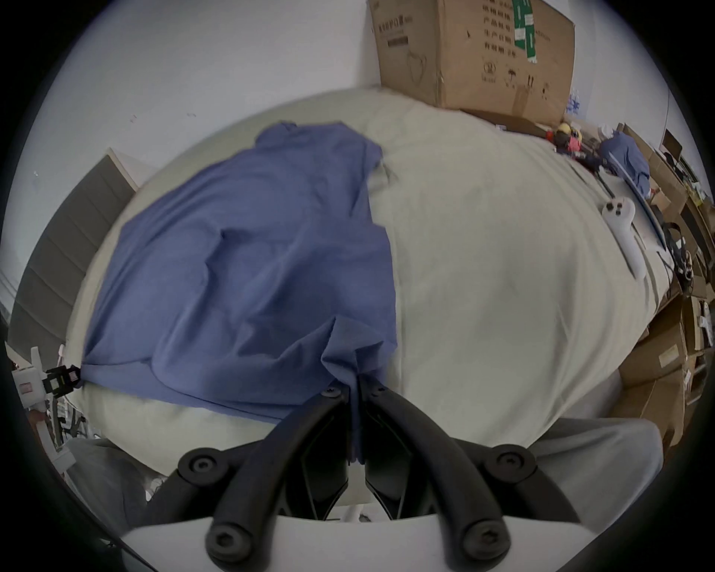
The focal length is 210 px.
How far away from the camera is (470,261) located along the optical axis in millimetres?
160

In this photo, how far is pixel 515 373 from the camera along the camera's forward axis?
12.3 centimetres

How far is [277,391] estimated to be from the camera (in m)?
0.139

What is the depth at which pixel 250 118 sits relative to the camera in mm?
608

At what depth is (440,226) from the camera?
0.595ft

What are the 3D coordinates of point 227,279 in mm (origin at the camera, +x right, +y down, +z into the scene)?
(-135, -8, 194)

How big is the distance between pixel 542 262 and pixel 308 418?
220 mm

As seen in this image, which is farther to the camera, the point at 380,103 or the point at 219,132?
the point at 219,132

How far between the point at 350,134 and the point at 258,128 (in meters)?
0.391

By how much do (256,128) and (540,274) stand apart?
28.52 inches

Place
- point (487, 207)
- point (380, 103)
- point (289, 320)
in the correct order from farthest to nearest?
point (380, 103) > point (487, 207) > point (289, 320)

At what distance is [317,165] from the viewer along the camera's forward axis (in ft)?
0.799

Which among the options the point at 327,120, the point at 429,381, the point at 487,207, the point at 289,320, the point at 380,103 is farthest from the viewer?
the point at 380,103

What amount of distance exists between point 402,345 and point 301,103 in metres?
0.853

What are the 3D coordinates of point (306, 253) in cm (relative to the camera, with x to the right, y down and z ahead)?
(-4.4, -2.9, 17.9)

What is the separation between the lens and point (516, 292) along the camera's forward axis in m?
0.142

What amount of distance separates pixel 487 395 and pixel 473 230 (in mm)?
143

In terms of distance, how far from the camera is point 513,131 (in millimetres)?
302

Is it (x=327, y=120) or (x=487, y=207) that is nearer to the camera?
(x=487, y=207)

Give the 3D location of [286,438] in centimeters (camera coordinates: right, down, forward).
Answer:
(-2.3, 4.9, 5.5)

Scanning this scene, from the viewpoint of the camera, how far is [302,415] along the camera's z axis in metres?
0.069

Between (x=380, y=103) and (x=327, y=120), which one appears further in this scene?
(x=380, y=103)

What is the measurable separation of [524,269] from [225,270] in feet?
0.959
